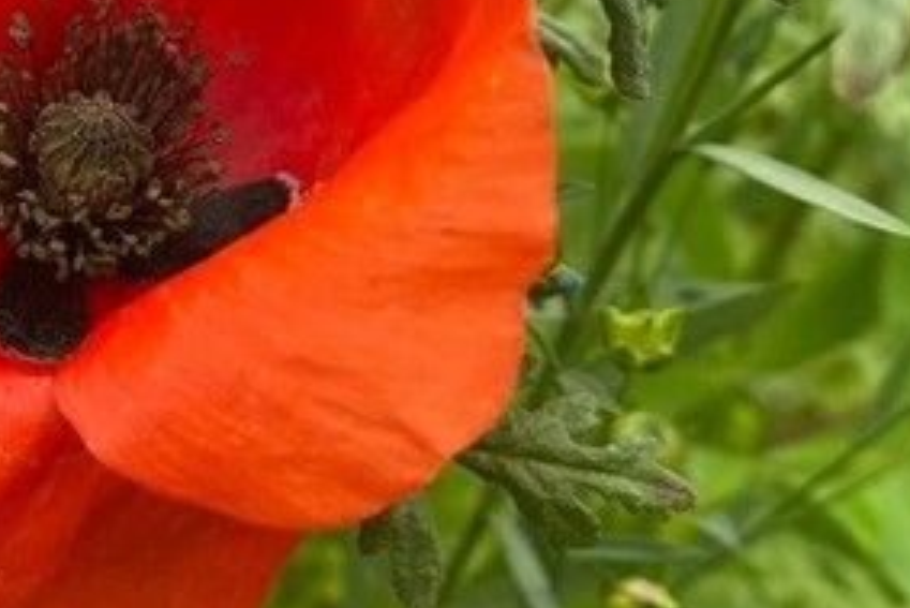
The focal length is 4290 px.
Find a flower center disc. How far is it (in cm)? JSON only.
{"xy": [94, 143], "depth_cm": 31.1}
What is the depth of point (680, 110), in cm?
33.6
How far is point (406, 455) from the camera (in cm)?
26.1
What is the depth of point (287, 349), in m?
0.27
